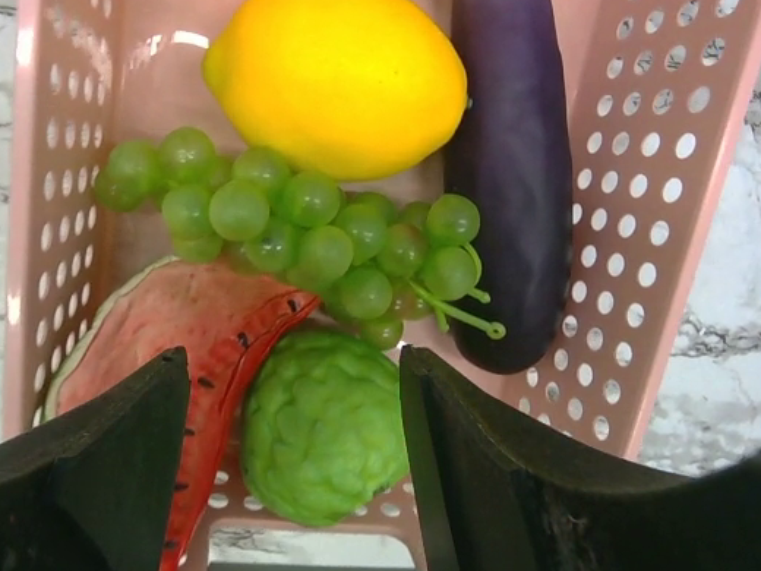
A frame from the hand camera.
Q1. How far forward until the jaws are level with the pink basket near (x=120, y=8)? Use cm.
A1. 13.2 cm

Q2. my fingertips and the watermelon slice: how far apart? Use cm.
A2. 7.1 cm

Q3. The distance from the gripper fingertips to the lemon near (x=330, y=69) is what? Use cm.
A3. 9.2 cm

